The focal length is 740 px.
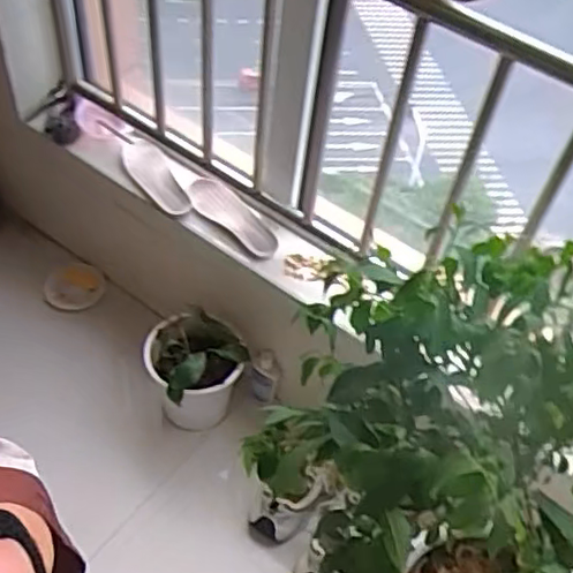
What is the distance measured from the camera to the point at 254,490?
1.453 metres

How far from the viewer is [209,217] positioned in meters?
1.442

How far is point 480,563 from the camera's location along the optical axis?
1068mm

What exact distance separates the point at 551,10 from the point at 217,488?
1.058m

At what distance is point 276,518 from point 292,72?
82.0cm

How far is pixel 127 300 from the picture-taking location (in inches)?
67.54

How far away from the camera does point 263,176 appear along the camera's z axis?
4.827 feet

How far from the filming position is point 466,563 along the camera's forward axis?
106.5 cm

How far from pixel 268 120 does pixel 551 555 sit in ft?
3.084

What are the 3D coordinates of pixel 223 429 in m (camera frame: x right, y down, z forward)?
(-0.136, 0.305, 1.563)

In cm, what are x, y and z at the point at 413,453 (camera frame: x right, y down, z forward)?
(12.2, 16.1, 70.8)

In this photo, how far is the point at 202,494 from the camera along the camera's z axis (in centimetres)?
150.6

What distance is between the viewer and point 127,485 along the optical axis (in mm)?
1562

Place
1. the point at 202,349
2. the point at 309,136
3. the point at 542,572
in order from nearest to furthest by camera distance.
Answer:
the point at 542,572
the point at 309,136
the point at 202,349

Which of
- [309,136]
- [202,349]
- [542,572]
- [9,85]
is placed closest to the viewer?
[542,572]

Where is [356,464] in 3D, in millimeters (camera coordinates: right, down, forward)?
(68, 173, 714)

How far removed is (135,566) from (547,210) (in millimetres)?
1040

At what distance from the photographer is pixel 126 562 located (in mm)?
1464

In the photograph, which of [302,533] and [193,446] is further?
[193,446]

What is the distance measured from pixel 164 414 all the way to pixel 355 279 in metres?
0.890

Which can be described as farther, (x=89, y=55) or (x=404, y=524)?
(x=89, y=55)

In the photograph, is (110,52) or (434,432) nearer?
(434,432)

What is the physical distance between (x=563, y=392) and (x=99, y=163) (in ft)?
3.700
